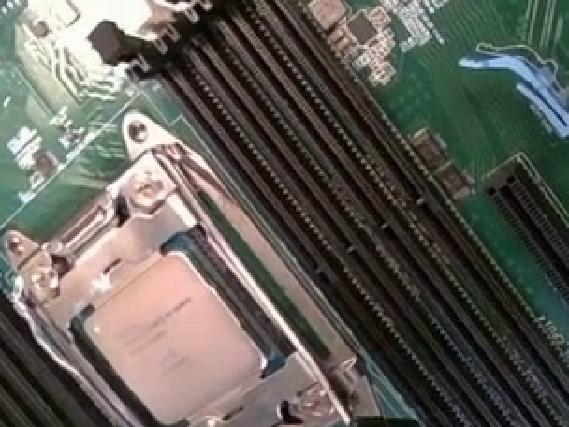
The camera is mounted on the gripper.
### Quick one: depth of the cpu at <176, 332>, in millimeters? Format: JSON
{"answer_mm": 194}

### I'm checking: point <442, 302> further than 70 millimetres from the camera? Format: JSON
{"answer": true}

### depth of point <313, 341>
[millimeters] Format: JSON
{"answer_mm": 187}

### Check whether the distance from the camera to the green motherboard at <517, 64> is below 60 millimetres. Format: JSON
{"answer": false}

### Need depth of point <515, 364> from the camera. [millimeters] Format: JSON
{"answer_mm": 171}

